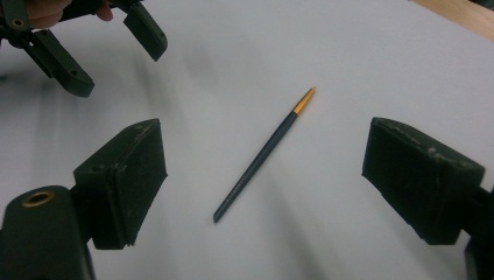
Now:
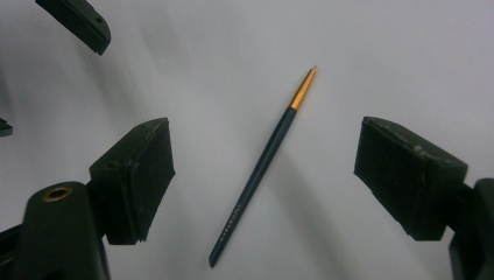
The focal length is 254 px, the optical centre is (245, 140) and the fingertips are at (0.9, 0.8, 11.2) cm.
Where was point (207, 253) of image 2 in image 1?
[212, 212]
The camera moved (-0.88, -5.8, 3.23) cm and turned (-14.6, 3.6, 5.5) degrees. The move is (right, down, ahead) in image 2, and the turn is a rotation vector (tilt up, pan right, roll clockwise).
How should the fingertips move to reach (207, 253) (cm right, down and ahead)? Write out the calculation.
Match in image 1: (212, 212)
Lens distortion: small
Corrected for the turn = (212, 212) rotated by (14.6, -3.6, -5.5) degrees = (201, 149)
Disparity in y = 149 - 253 = -104 px
Pixels from centre = 149 - 140 = 9 px
Depth = (focal length * move down - pixels from centre * move ahead) / disparity = (254 * (-5.8) - 9 * 3.23) / (-104) = (-1473.2 - 29.07) / (-104) = -1502.27 / (-104) = 14.4 cm
Right of the camera = (x - centre x) * depth / focal length = (207 - 245) * 14.4 / 254 = -2.2 cm
Down from the camera = (y - centre y) * depth / focal length = (253 - 140) * 14.4 / 254 = 6.4 cm
From the fingertips = (right, down, depth) - fingertips = (-2.2, 6.4, 14.4) - (0.9, 0.8, 11.2) = (-3.1, 5.6, 3.2) cm
Between the fingers? no
